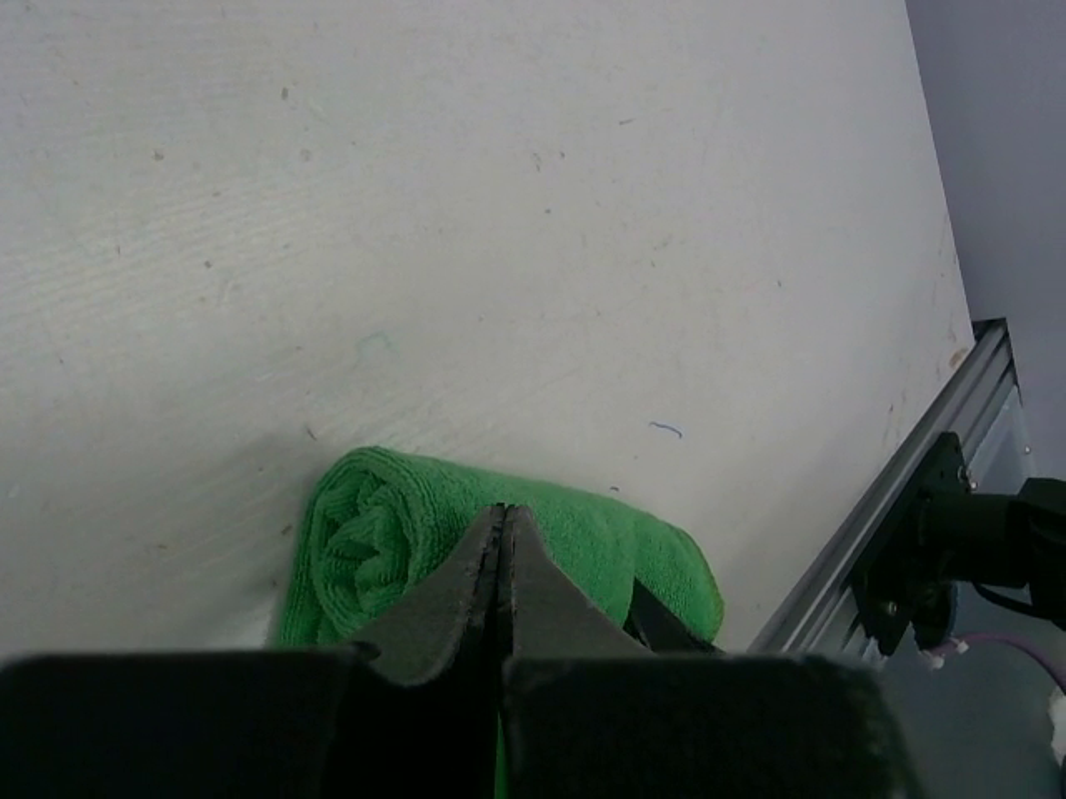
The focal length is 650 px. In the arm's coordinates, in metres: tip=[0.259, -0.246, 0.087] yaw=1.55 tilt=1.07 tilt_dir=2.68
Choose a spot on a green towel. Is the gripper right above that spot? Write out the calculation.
Green towel: at (390, 515)
Spot straight below the gripper: (364, 493)
Gap right in the picture ≈ -0.013 m (as if seen from straight overhead; perspective puts the point's pixel right of the landing spot)
Gap up in the picture ≈ -0.002 m
Picture right, in the arm's axes = (cos(yaw), sin(yaw)) = (cos(1.55), sin(1.55)) = (0.021, 1.000)
Picture up, in the arm's axes = (-sin(yaw), cos(yaw)) = (-1.000, 0.021)
Move = gap right · picture right + gap up · picture up = -0.013 · (0.021, 1.000) + (-0.002) · (-1.000, 0.021) = (0.002, -0.013) m
Goal = tip + move = (0.259, -0.246) + (0.002, -0.013) = (0.261, -0.259) m
Length of the move = √(0.002² + (-0.013)²) = 0.013 m
Lined up (within 0.02 m)? 0.013 < 0.02, so yes
